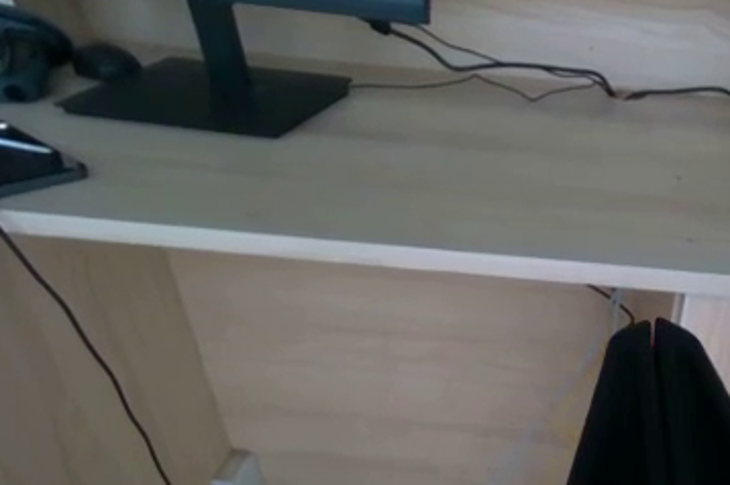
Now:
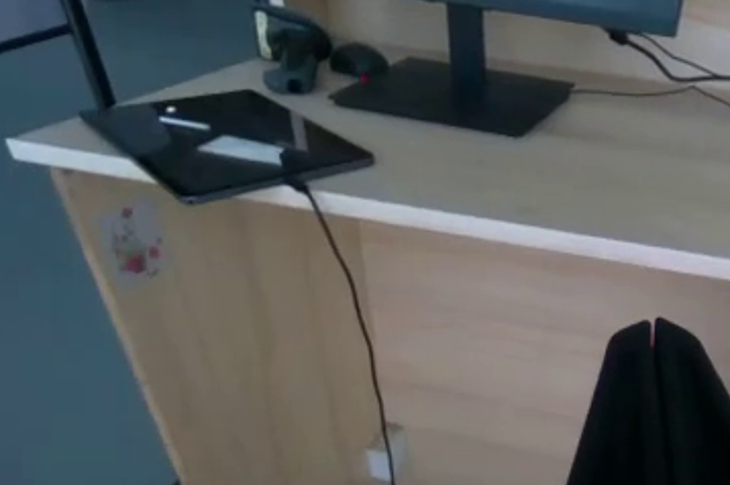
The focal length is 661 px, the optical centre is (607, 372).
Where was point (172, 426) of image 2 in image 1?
out of view
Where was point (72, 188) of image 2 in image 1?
out of view
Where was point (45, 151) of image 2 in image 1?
out of view
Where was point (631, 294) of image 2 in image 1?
[464, 293]
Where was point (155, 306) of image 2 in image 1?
out of view
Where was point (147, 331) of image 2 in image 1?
out of view
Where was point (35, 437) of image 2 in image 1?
out of view
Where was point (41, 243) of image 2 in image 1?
out of view
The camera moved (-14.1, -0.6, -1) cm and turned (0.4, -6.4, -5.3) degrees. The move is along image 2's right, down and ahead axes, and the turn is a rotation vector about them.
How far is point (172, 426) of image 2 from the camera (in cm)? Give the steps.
Match in image 1: out of view, so can't triangulate
Estimated depth: about 68.9 cm
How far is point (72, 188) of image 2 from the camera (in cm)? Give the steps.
Match in image 1: out of view, so can't triangulate
Estimated depth: about 51.0 cm
